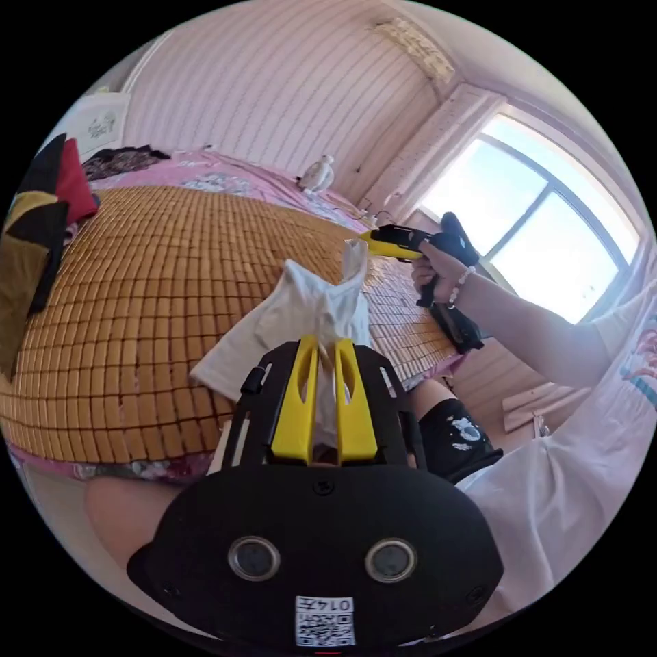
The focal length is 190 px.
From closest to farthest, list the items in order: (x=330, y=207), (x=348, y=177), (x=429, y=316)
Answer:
(x=429, y=316), (x=330, y=207), (x=348, y=177)

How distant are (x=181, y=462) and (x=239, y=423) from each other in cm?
17.7

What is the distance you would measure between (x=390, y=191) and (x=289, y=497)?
231.7cm

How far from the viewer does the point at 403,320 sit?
58.9 cm

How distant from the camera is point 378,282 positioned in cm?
66.9

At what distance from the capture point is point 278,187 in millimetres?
888

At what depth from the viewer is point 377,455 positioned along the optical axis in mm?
61

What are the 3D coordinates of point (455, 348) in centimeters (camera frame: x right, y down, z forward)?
(53.1, 5.3, 72.0)

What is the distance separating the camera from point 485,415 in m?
1.353

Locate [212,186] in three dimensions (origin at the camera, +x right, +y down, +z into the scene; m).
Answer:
(-0.481, -0.606, 0.551)

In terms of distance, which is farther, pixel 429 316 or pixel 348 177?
pixel 348 177

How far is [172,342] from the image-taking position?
0.205 m

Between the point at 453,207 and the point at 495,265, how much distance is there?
2.363 feet

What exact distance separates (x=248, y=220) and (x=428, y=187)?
183.7cm

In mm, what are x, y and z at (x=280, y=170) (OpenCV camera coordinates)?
(-437, -1446, 1288)

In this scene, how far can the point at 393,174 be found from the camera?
1577 mm

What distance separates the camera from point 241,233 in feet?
1.431

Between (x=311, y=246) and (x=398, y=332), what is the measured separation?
38.2 centimetres

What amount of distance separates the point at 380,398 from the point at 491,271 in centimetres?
193.4

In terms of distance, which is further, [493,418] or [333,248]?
[493,418]

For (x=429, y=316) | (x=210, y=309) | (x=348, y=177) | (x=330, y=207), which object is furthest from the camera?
(x=348, y=177)

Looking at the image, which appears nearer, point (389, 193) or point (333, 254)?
point (333, 254)

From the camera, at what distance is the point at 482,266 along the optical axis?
1.288 metres
